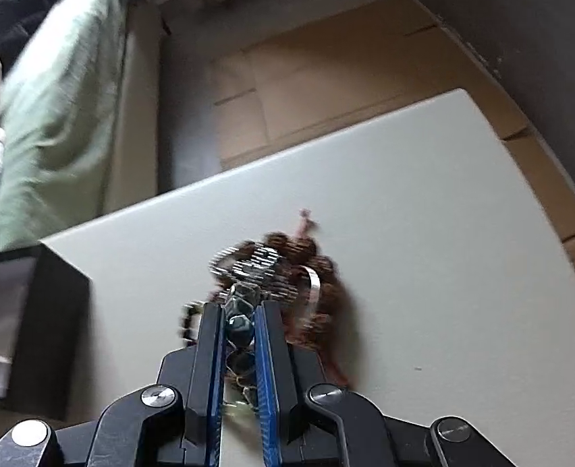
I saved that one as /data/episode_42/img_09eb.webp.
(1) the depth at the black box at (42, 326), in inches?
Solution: The camera is 9.3 in from the black box at (42, 326).
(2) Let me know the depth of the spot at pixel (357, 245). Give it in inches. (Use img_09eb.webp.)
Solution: It's about 9.7 in away.
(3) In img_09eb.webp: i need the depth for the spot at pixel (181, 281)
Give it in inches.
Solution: Its depth is about 10.7 in.
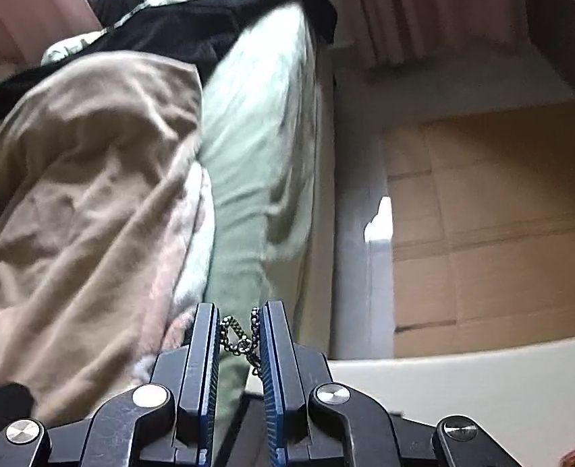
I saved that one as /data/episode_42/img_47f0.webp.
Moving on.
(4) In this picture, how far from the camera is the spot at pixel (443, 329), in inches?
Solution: I'd say 29.8 in.
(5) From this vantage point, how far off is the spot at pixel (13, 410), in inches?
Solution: It's about 5.0 in away.
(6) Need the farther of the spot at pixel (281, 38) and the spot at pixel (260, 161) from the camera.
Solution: The spot at pixel (281, 38) is farther.
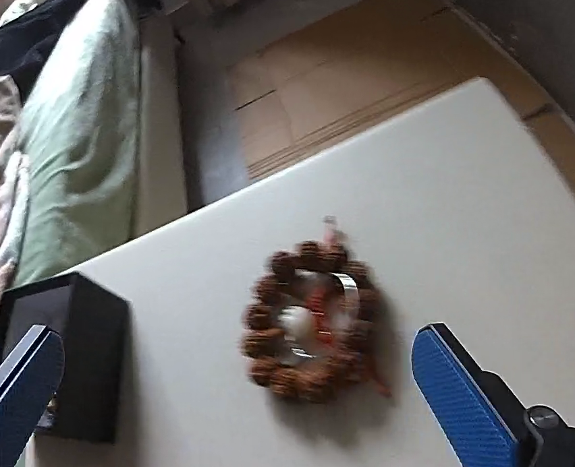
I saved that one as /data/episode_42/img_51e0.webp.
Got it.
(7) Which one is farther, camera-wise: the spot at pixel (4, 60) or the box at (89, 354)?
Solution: The spot at pixel (4, 60) lies farther out.
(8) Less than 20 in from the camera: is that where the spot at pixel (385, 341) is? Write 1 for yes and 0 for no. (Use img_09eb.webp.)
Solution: 1
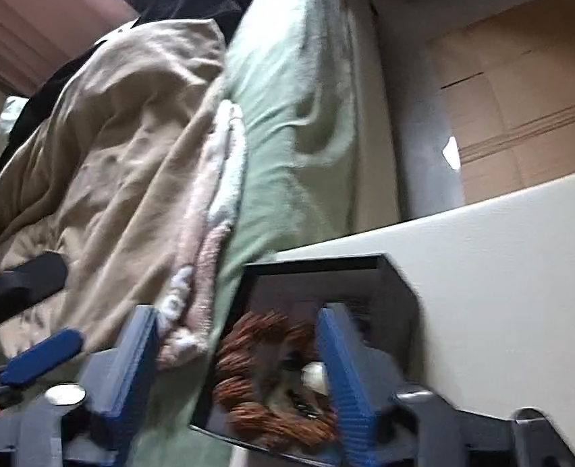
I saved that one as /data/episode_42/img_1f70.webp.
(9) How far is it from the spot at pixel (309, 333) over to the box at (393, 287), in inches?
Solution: ~2.6 in
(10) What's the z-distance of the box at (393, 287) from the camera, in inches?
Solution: 8.5 in or so.
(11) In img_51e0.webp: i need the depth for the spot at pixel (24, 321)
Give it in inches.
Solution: It's 11.9 in away.
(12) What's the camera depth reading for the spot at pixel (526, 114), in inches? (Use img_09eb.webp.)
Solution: I'd say 29.8 in.
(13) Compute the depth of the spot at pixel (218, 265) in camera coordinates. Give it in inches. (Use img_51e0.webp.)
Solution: Around 11.4 in.
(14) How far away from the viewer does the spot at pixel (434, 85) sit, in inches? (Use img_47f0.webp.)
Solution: Roughly 51.3 in.
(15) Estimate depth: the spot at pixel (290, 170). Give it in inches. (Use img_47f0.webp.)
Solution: Roughly 23.8 in.
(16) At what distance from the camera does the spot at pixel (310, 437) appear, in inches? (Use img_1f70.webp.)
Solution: About 7.6 in.
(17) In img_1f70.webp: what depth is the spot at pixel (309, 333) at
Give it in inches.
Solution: Roughly 10.0 in.
